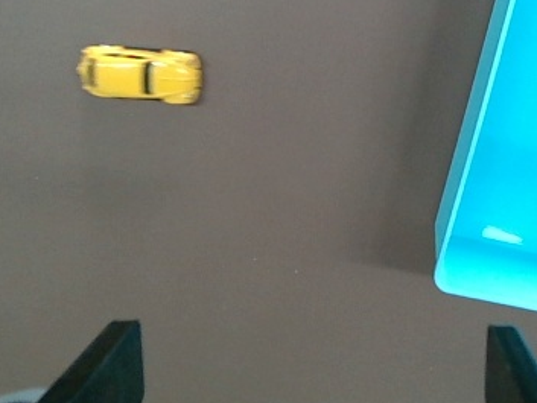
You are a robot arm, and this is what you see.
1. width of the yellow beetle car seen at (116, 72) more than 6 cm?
no
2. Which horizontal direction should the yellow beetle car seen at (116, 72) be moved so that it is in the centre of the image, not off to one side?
right
